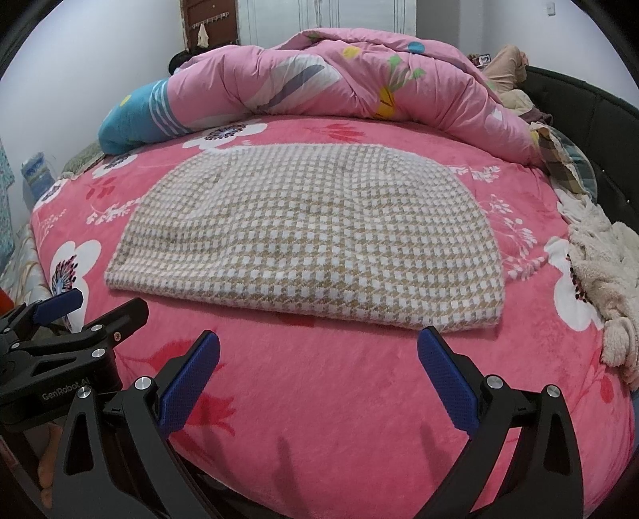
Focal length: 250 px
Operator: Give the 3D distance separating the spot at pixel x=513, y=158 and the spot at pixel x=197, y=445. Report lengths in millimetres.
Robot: Around 822 mm.
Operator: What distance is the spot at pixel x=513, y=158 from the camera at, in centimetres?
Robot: Estimated at 45.6 cm.
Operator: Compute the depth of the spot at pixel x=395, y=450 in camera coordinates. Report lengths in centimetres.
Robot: I'd say 13.4 cm.
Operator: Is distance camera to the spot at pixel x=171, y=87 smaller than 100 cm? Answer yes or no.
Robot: Yes
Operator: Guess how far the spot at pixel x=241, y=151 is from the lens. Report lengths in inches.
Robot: It's 13.9 in away.
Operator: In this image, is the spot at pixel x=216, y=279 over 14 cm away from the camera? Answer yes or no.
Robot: Yes
